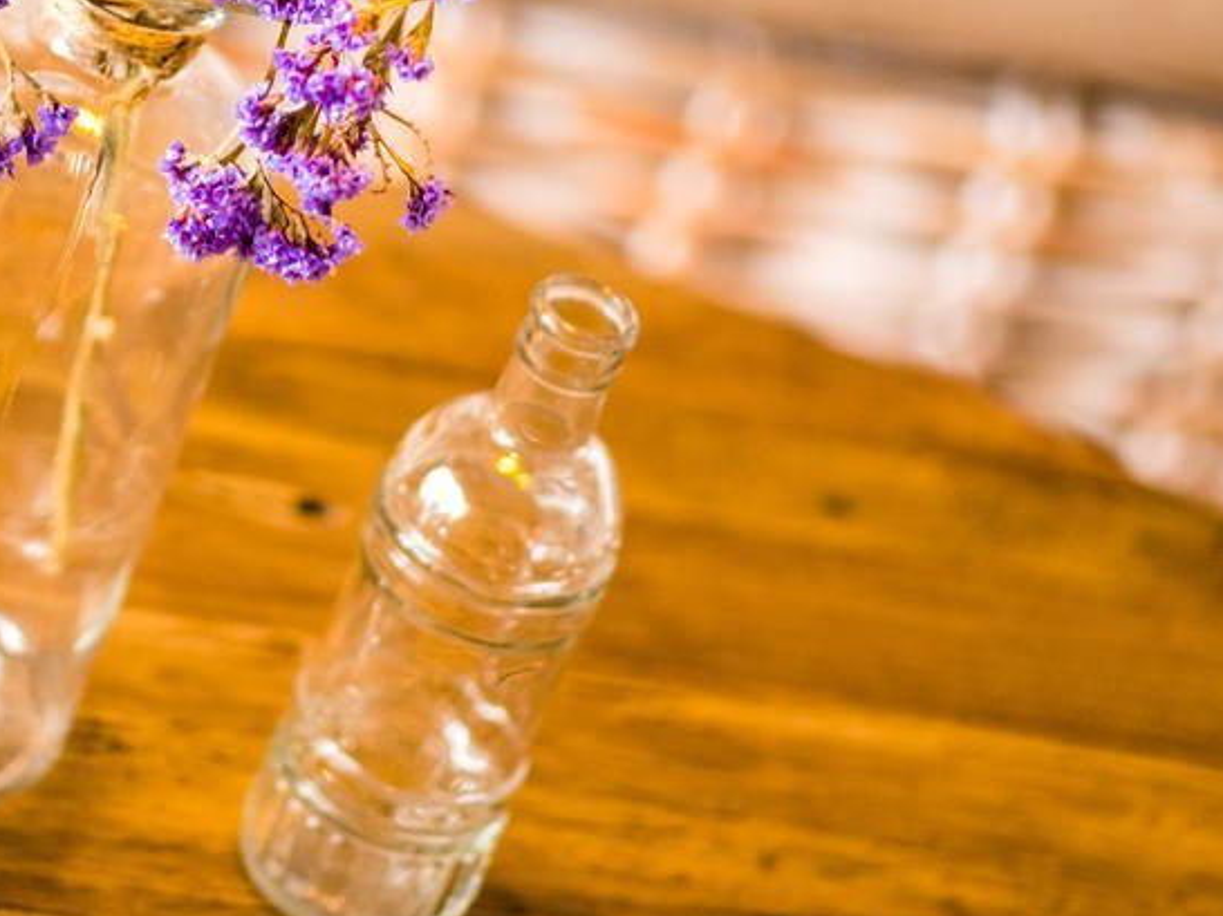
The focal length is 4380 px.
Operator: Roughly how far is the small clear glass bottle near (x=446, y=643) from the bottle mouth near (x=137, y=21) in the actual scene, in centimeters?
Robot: 16.4 centimeters
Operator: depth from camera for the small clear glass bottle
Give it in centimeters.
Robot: 90.5 centimeters
